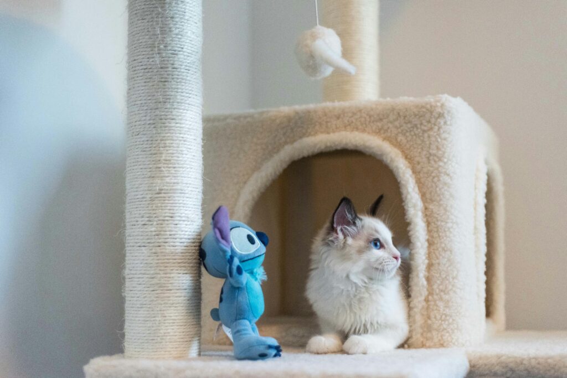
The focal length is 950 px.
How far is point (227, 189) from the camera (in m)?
1.288
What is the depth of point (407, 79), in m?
1.599
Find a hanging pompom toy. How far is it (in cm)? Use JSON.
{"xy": [321, 52], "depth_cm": 111.9}
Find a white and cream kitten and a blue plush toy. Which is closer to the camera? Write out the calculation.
White and cream kitten: at (356, 285), depth: about 119.5 cm
Blue plush toy: at (240, 283), depth: about 103.1 cm
Compare the depths: 103.1 < 119.5
Closer: blue plush toy
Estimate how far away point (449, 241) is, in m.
1.181
